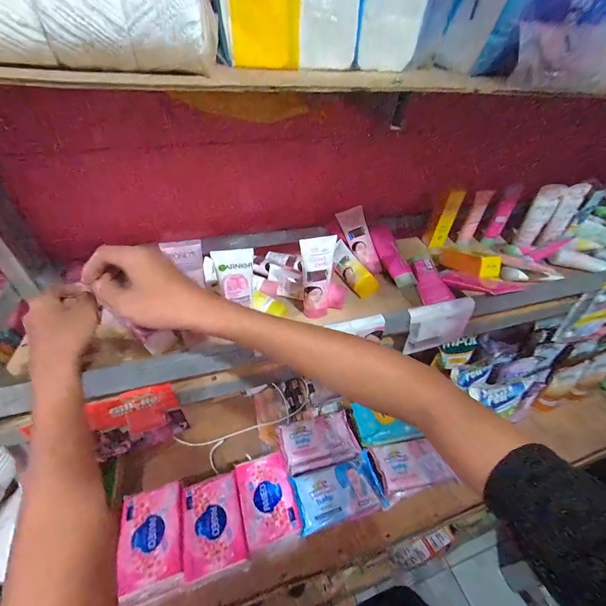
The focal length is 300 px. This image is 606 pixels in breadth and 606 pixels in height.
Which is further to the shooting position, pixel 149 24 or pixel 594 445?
pixel 594 445

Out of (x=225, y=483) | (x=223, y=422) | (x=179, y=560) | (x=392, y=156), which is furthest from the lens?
(x=223, y=422)

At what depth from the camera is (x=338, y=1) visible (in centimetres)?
28.2

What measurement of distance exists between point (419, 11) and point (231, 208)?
19.20 inches

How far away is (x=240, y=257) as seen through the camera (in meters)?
0.43

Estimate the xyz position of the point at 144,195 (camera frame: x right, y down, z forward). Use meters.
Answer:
(-0.326, -0.221, 0.611)

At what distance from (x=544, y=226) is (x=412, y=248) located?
0.986 ft

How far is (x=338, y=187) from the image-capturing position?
627 millimetres

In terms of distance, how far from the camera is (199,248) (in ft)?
1.52

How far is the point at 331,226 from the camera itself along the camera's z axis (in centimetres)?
66.5

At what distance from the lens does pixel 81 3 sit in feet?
0.67

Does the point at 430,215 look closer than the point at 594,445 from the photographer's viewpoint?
Yes

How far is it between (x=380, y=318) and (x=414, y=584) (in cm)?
127.7

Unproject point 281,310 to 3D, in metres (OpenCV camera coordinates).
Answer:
(-0.038, 0.013, 0.534)

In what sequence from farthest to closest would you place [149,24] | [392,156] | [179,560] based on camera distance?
[392,156] → [179,560] → [149,24]

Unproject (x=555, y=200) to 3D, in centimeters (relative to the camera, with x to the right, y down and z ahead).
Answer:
(55.3, -22.3, 64.9)

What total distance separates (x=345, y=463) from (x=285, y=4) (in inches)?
28.72

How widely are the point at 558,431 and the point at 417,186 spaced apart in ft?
2.77

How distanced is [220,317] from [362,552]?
121.4 centimetres

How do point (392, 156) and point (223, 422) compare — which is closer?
point (392, 156)

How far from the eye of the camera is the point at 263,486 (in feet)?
2.04

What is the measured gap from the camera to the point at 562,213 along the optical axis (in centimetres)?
69.6

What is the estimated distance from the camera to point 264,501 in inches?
23.82
